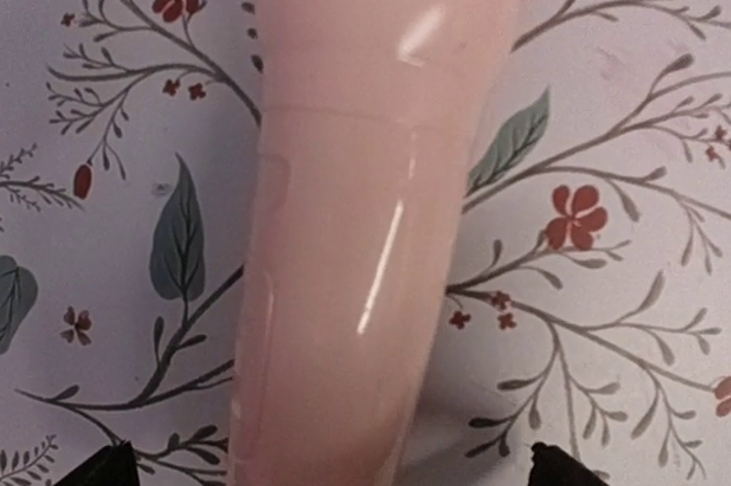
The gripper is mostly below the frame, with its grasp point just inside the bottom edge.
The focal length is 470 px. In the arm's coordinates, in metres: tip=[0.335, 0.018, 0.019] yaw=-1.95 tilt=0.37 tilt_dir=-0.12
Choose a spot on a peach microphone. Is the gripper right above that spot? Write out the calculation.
Peach microphone: at (318, 415)
Spot straight below the gripper: (329, 479)
Error right in the image ≈ 0.000 m
Error up in the image ≈ 0.025 m
Image right, in the arm's axes = (cos(yaw), sin(yaw)) = (cos(-1.95), sin(-1.95)) = (-0.370, -0.929)
Image up, in the arm's axes = (-sin(yaw), cos(yaw)) = (0.929, -0.370)
Move = error right × image right + error up × image up = 0.000 × (-0.370, -0.929) + 0.025 × (0.929, -0.370) = (0.023, -0.009) m
Target = tip + move = (0.335, 0.018) + (0.023, -0.009) = (0.358, 0.009) m
Length of the move = √(0.023² + (-0.009)²) = 0.025 m
Lined up (within 0.02 m)? 0.025 ≥ 0.02, so no
